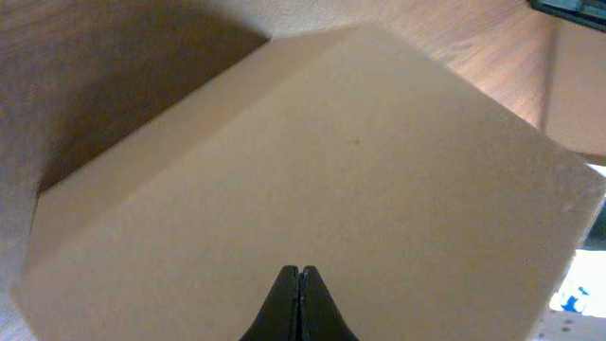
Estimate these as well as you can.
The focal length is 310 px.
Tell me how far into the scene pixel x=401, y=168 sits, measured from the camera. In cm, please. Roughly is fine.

13

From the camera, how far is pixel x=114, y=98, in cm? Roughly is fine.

19

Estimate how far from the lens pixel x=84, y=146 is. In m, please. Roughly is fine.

0.18

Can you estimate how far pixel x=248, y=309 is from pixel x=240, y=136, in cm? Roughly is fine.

7

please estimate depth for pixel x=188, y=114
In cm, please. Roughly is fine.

19

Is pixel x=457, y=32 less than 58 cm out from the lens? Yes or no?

Yes.

